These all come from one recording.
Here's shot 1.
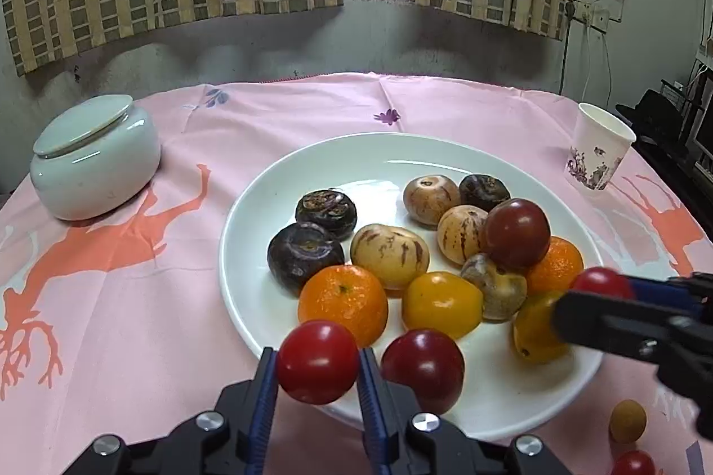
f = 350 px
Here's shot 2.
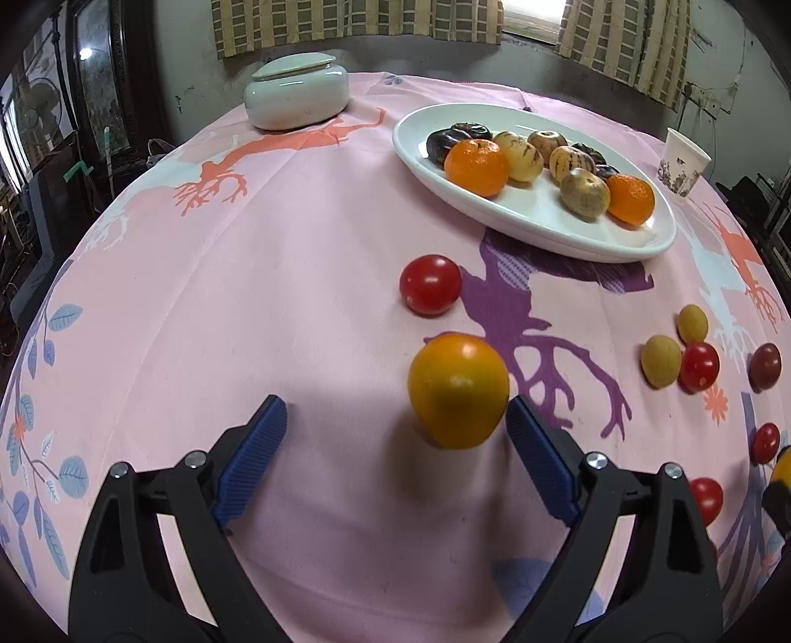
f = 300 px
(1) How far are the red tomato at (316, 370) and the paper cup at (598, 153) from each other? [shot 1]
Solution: 34.2 centimeters
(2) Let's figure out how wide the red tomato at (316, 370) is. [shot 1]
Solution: 2.7 centimeters
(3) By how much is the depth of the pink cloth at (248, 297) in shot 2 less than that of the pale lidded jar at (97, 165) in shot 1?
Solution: 8.5 centimeters
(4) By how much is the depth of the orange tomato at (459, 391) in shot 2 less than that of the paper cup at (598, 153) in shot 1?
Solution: 14.7 centimeters
